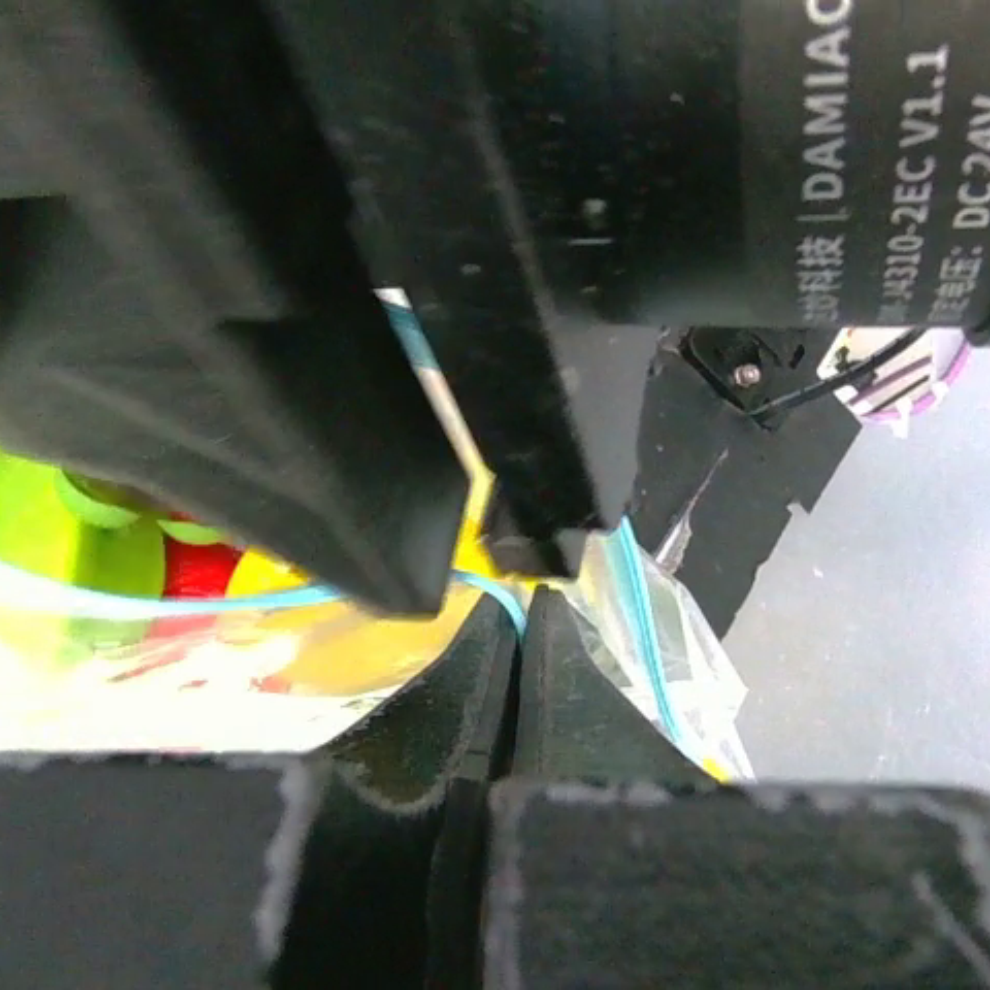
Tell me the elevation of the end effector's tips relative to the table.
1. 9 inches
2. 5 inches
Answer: 1.
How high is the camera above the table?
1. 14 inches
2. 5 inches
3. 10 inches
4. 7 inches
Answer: 1.
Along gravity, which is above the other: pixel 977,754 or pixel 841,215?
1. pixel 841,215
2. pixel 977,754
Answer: 1.
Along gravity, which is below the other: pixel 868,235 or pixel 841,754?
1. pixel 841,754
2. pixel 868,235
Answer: 1.
